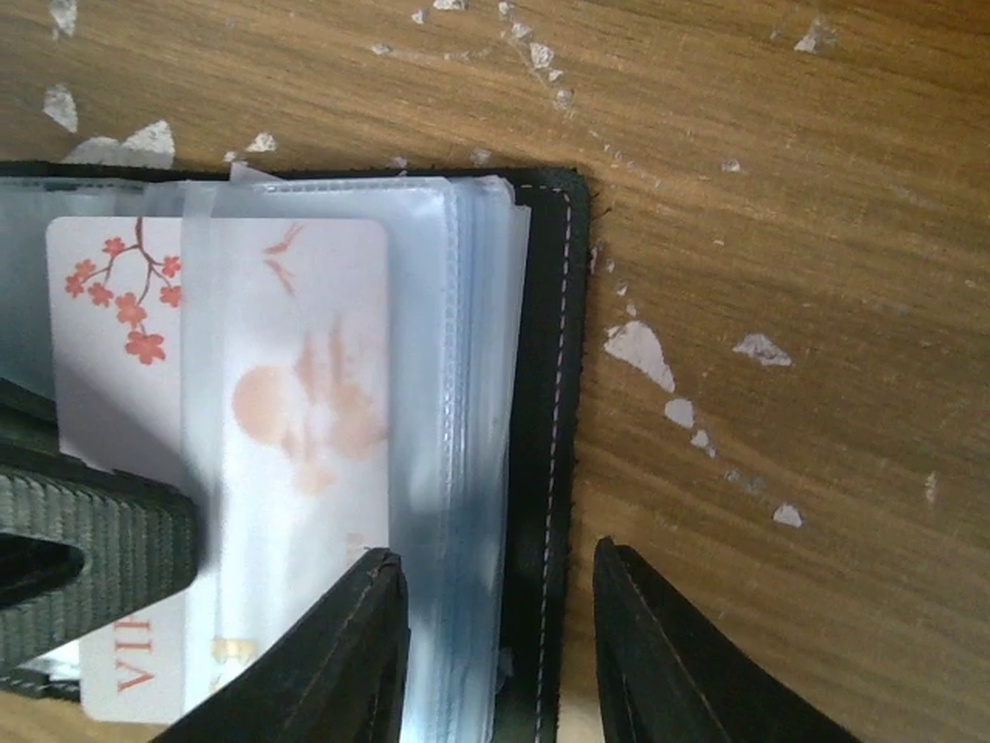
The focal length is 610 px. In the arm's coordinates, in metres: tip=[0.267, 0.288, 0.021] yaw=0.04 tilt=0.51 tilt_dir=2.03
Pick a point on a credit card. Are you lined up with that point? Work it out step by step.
Credit card: pixel (234, 449)
Going straight down, the gripper lands at: (501, 580)
Gap right in the picture ≈ -0.042 m
Gap up in the picture ≈ 0.022 m
Picture right, in the arm's axes = (cos(yaw), sin(yaw)) = (cos(0.04), sin(0.04)) = (0.999, 0.040)
Picture up, in the arm's axes = (-sin(yaw), cos(yaw)) = (-0.040, 0.999)
Move = gap right × picture right + gap up × picture up = -0.042 × (0.999, 0.040) + 0.022 × (-0.040, 0.999) = (-0.043, 0.020) m
New position = tip + move = (0.267, 0.288) + (-0.043, 0.020) = (0.224, 0.308) m
Length of the move = √((-0.043)² + 0.020²) = 0.047 m
Lined up (within 0.02 m)? 0.047 ≥ 0.02, so no
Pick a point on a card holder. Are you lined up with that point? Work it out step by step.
Card holder: pixel (549, 387)
Going straight down, the gripper lands at: (501, 580)
Gap right in the picture ≈ 0.007 m
Gap up in the picture ≈ 0.031 m
Picture right, in the arm's axes = (cos(yaw), sin(yaw)) = (cos(0.04), sin(0.04)) = (0.999, 0.040)
Picture up, in the arm's axes = (-sin(yaw), cos(yaw)) = (-0.040, 0.999)
Move = gap right × picture right + gap up × picture up = 0.007 × (0.999, 0.040) + 0.031 × (-0.040, 0.999) = (0.006, 0.031) m
New position = tip + move = (0.267, 0.288) + (0.006, 0.031) = (0.273, 0.319) m
Length of the move = √(0.006² + 0.031²) = 0.032 m
Lined up (within 0.02 m)? 0.032 ≥ 0.02, so no
